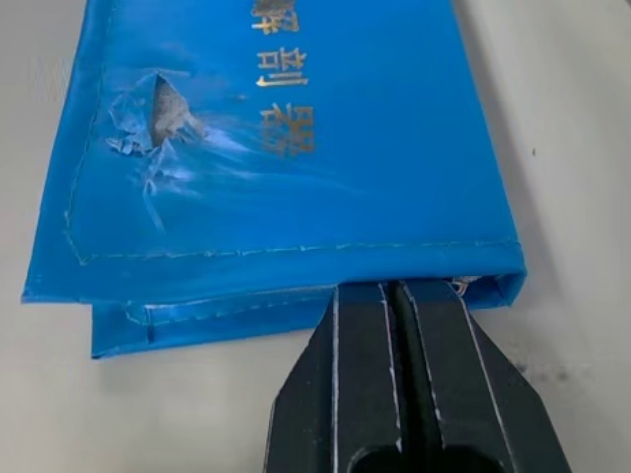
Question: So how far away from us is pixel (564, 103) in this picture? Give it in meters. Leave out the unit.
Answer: 0.125

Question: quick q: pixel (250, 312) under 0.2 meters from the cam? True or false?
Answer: True

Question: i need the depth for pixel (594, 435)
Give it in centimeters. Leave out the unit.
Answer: 9.2

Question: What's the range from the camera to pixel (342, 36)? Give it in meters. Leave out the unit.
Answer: 0.128

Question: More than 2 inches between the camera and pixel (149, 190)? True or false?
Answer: True

